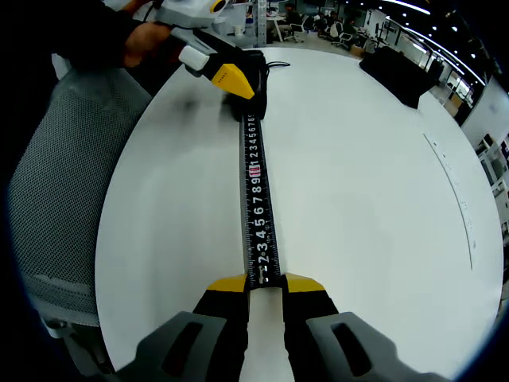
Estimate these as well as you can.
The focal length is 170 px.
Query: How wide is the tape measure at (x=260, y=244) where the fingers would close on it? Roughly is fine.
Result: Approximately 2 cm
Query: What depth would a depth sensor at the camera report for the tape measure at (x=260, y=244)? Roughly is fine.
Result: Approximately 12 cm
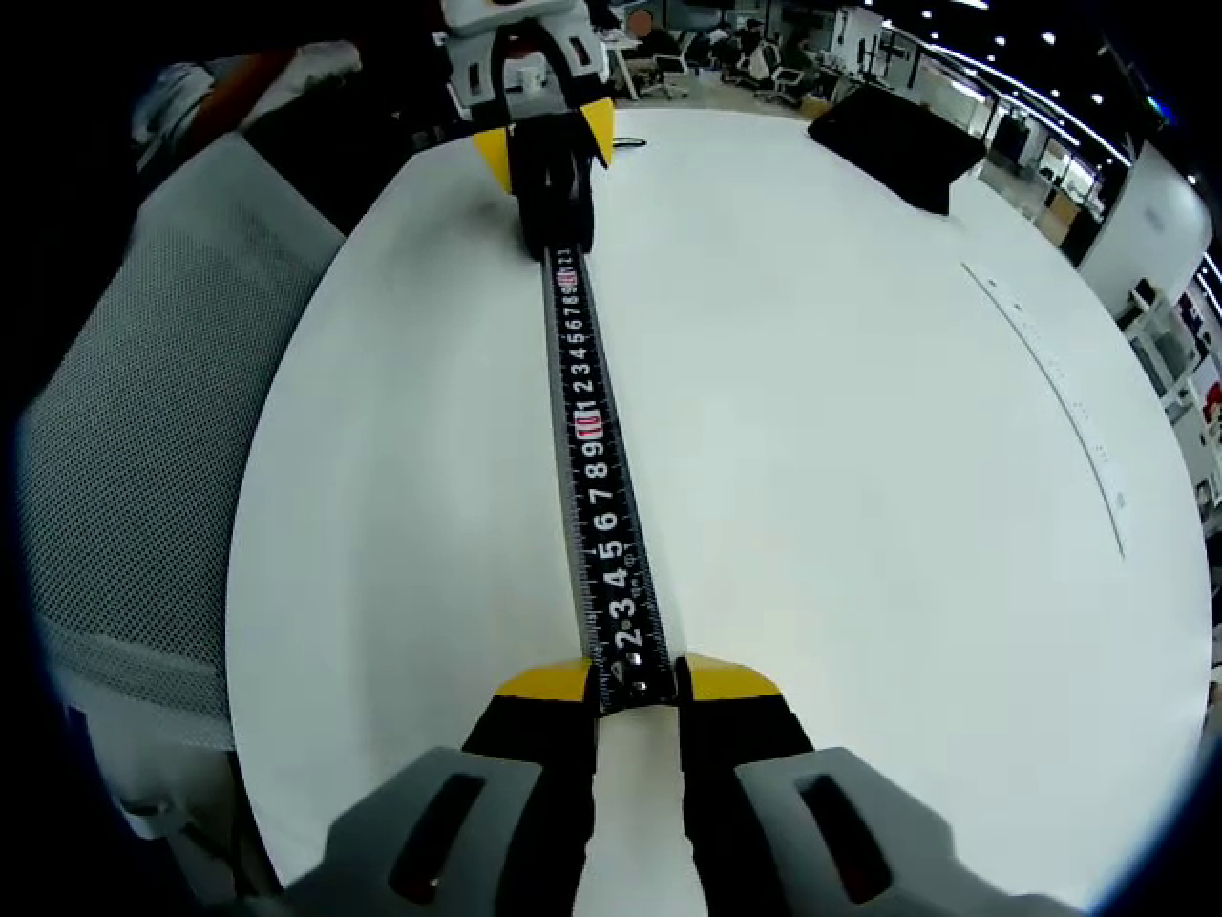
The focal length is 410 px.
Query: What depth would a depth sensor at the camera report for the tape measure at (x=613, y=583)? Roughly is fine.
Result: Approximately 13 cm
